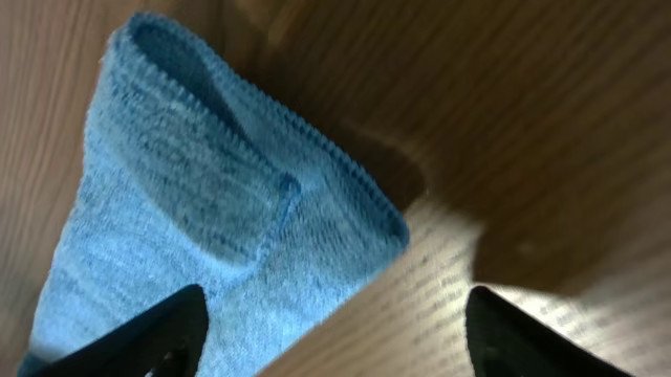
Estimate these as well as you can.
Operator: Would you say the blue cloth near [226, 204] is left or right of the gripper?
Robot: left
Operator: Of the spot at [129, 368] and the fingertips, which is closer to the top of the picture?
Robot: the fingertips
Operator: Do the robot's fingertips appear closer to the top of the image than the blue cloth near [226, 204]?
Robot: no
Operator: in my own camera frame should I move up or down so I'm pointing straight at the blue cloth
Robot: up
